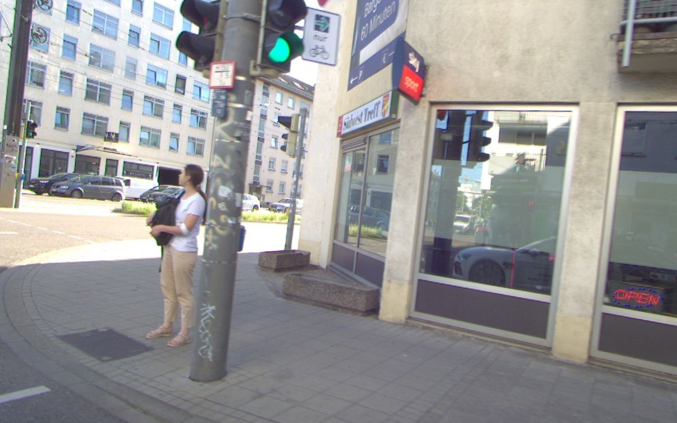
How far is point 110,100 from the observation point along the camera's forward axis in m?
45.3

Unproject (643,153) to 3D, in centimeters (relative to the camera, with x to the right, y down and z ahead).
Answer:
(1423, -260, 2367)

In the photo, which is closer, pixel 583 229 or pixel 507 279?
pixel 583 229

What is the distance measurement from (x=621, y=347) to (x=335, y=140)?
23.8ft

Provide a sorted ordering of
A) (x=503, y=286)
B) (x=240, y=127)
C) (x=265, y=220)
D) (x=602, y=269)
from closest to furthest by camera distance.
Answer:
(x=240, y=127) → (x=602, y=269) → (x=503, y=286) → (x=265, y=220)

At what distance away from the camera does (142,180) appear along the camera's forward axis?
4503 centimetres

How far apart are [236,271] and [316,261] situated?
7367 mm

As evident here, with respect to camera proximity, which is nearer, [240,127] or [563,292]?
[240,127]

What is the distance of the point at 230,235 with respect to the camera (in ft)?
13.0

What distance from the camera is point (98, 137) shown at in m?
44.7

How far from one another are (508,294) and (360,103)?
5003mm

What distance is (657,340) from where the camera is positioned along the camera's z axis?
194 inches

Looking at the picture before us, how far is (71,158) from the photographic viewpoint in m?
43.3

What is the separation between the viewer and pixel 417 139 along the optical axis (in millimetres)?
6177

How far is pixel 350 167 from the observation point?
11651mm

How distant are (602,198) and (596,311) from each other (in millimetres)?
1116

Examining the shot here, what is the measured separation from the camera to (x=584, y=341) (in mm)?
5181

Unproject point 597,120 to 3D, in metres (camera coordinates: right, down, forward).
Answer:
(2.65, -0.90, 5.22)

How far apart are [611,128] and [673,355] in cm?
220

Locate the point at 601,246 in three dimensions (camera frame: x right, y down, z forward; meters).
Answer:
(2.67, 0.34, 5.16)

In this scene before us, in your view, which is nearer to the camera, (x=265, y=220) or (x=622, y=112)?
(x=622, y=112)

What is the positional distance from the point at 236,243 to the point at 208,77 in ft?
4.33

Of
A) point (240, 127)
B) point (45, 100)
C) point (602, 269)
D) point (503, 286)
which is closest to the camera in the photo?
point (240, 127)
